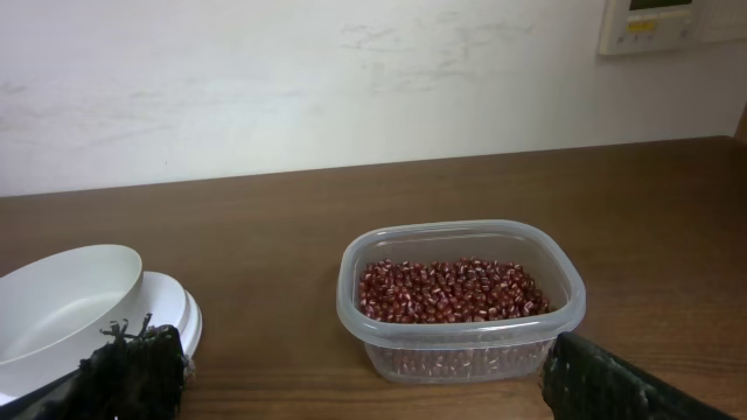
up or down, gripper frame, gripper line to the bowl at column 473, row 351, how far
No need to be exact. That's 11 cm down, gripper frame.
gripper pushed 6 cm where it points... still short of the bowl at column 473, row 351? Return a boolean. True
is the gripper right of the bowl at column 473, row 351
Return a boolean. False
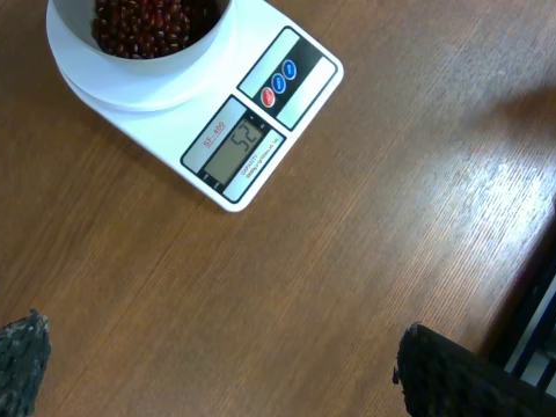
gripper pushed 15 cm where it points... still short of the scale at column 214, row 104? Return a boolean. True
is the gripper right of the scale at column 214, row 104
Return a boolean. True
